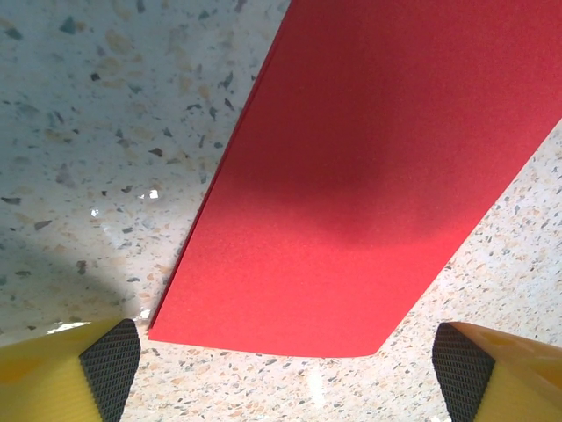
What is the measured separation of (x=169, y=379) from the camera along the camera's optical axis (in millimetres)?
116

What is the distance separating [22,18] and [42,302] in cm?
6.5

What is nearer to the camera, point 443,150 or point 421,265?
point 443,150

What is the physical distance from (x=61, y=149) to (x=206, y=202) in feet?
0.106

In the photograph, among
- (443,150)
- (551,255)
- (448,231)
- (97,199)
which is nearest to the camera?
(97,199)

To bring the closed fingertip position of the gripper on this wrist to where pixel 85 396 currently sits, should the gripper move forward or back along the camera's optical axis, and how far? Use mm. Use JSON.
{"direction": "back", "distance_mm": 22}

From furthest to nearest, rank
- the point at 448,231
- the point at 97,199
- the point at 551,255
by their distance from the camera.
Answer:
the point at 551,255
the point at 448,231
the point at 97,199

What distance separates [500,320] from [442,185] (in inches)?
4.31

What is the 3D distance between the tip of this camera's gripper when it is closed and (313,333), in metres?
0.038

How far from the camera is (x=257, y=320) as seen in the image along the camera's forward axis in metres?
0.114

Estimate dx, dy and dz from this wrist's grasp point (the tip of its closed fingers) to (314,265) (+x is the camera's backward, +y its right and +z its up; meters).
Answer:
(-0.015, 0.009, 0.017)

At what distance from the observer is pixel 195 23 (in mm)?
64

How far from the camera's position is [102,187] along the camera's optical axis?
75 millimetres

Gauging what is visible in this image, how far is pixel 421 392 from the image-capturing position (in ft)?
0.621

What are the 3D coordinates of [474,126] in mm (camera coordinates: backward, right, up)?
(-99, 57, 25)

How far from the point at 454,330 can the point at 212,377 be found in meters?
0.084

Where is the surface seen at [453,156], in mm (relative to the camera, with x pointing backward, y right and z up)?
(-103, 52, 16)

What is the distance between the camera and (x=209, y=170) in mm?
81

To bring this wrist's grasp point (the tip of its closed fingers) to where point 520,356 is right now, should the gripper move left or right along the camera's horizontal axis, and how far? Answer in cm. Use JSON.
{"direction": "right", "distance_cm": 4.8}

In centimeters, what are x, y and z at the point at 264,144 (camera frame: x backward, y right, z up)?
(-8.2, -0.4, 1.6)

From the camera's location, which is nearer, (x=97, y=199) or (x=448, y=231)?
(x=97, y=199)

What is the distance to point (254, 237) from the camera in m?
0.095

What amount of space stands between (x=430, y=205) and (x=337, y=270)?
0.037m

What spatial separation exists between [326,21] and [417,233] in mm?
75

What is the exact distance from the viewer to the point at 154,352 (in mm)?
107

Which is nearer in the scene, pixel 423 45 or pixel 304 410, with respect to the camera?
pixel 423 45

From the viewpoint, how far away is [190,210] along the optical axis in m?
0.085
